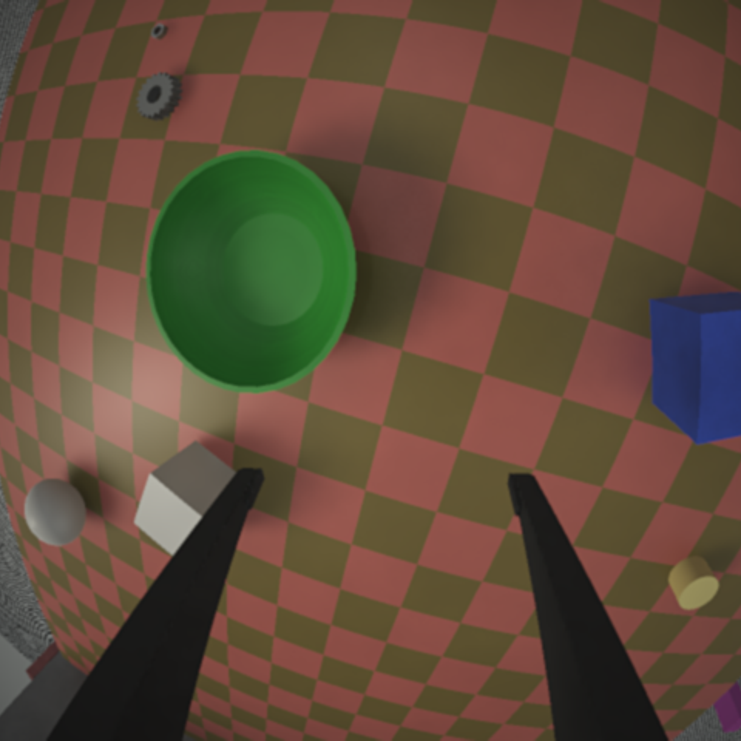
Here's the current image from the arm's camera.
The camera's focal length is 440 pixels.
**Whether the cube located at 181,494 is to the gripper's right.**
nope

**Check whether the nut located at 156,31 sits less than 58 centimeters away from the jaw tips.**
yep

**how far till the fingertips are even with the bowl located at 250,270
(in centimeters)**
The approach-axis offset between the TCP and the bowl located at 250,270 is 10.4 centimeters.

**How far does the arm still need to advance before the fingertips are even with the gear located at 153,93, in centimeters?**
Along where the gripper points, the separation between its tips and the gear located at 153,93 is 13.4 centimeters.

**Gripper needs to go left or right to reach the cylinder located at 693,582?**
With respect to the fingers, the cylinder located at 693,582 is located on the right.

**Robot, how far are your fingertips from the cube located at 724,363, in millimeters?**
Distance from the claw tips to the cube located at 724,363 is estimated at 139 millimeters.

